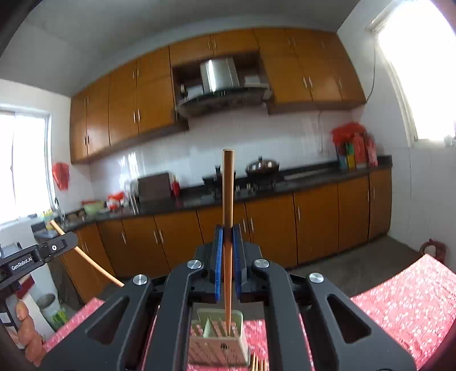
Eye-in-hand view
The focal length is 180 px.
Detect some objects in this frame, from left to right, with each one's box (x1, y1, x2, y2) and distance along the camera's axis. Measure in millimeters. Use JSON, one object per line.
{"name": "wooden kitchen cabinet", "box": [86, 103, 110, 156], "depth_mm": 1510}
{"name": "wooden kitchen cabinet", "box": [87, 74, 109, 114], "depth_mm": 1462}
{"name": "wooden kitchen cabinet", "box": [97, 219, 141, 278], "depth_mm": 1445}
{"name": "wooden kitchen cabinet", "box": [109, 91, 139, 145], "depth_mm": 1483}
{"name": "wooden kitchen cabinet", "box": [109, 59, 137, 103], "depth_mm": 1433}
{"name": "wooden kitchen cabinet", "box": [122, 216, 170, 278], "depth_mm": 1380}
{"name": "wooden kitchen cabinet", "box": [137, 76, 175, 134], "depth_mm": 1450}
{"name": "wooden kitchen cabinet", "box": [137, 46, 171, 89], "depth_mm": 1398}
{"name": "wooden kitchen cabinet", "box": [154, 210, 203, 270], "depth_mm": 1356}
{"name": "wooden kitchen cabinet", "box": [170, 35, 214, 66], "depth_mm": 1360}
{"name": "silver range hood", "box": [176, 57, 271, 118], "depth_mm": 1312}
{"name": "wooden kitchen cabinet", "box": [197, 202, 250, 243], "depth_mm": 1325}
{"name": "wooden kitchen cabinet", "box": [211, 29, 258, 57], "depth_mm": 1335}
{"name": "wooden kitchen cabinet", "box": [245, 194, 297, 267], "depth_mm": 1300}
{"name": "wooden kitchen cabinet", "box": [254, 28, 295, 57], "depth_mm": 1306}
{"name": "wooden kitchen cabinet", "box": [262, 55, 312, 104], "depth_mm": 1349}
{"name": "wooden kitchen cabinet", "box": [294, 184, 339, 264], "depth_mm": 1268}
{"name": "wooden kitchen cabinet", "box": [338, 176, 370, 251], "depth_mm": 1229}

